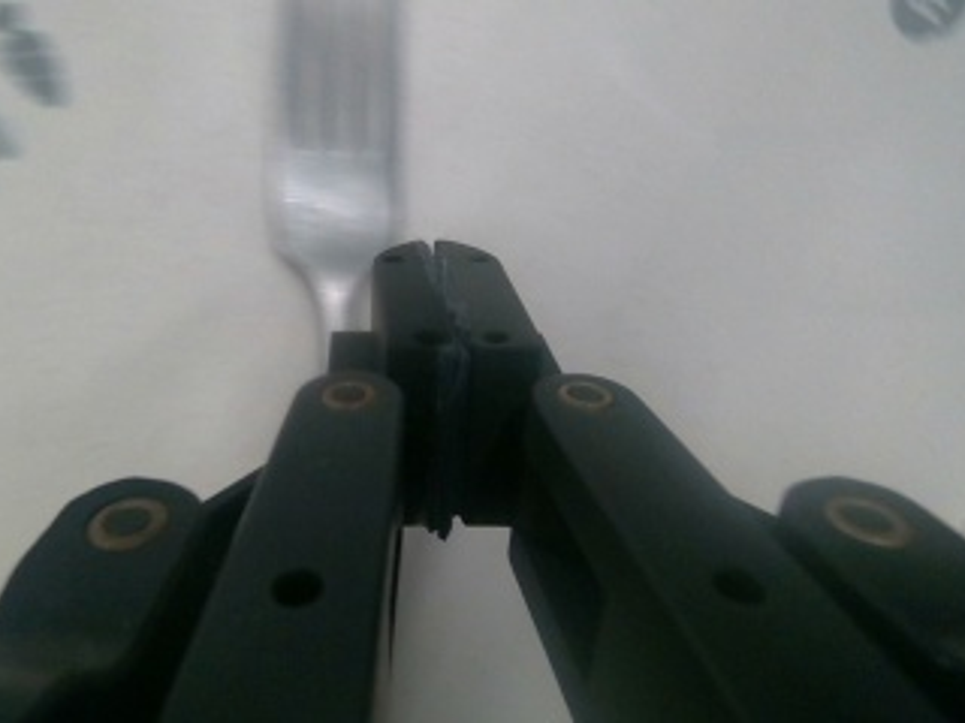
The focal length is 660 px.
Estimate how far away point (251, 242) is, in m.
0.118
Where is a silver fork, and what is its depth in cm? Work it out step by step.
Location: (339, 167)
Endpoints: (272, 167), (396, 167)
Size in pixels = 396 - 272 = 124 px
True size ≈ 2.3 cm
Depth = focal length × true size / size in pixels = 660 × 2.3 / 124 = 12.2 cm
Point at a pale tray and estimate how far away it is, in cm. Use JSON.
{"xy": [713, 182], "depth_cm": 13.4}
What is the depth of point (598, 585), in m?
0.064
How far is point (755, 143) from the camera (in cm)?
13.6
